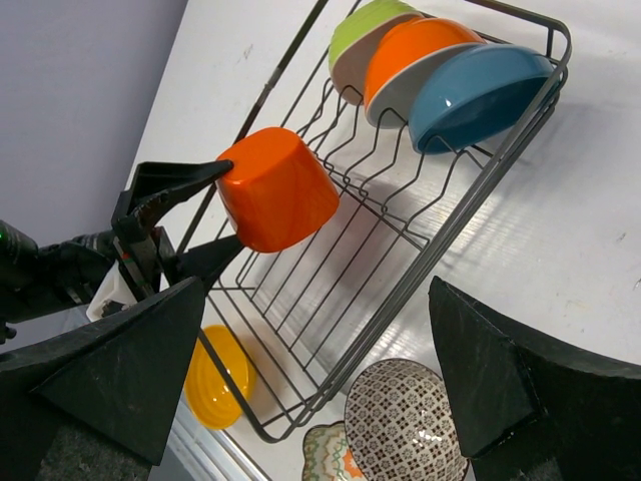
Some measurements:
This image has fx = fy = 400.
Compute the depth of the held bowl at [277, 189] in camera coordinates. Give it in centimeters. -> About 34.4 centimeters from the camera.
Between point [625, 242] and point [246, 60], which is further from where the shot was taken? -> Point [246, 60], I'd say.
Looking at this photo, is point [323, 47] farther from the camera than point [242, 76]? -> No.
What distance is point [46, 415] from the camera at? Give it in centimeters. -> Approximately 6.8 centimeters.
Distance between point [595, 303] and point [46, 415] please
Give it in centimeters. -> I get 36.5 centimeters.
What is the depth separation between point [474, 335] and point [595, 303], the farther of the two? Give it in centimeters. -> Depth difference is 21.5 centimeters.
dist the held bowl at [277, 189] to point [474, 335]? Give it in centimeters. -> Straight line: 26.5 centimeters.
